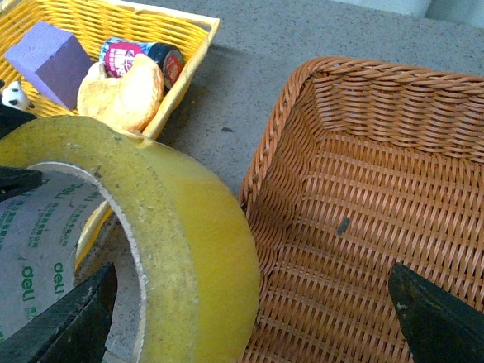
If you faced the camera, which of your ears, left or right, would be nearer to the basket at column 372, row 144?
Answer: left
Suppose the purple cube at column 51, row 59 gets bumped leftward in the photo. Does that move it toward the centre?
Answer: no
